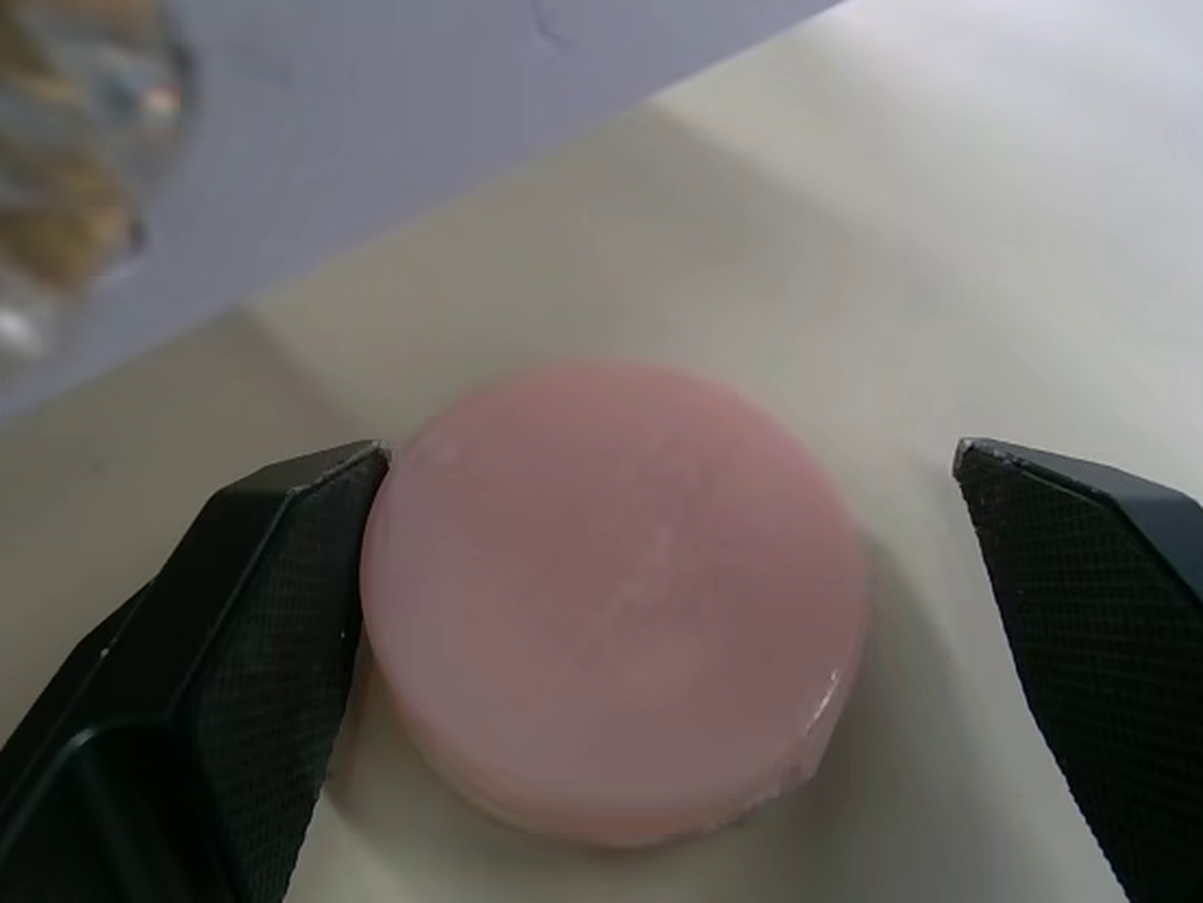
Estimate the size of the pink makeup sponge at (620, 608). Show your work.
Physical size ≈ 5.3 cm
Edge pixels: (507, 382), (726, 820)
Size in the image = √((726 - 507)² + (820 - 382)²) = 490 px
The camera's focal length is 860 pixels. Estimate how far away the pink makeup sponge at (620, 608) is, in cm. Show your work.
Distance from the camera = focal length · physical size / size in the image = 860 · 5.3 / 490 = 9.3 cm
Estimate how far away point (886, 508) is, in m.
0.109
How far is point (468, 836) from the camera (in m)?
0.083
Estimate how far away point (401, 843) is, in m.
0.082
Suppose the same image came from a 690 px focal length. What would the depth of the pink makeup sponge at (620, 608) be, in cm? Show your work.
Distance from the camera = focal length · physical size / size in the image = 690 · 5.3 / 490 = 7.5 cm
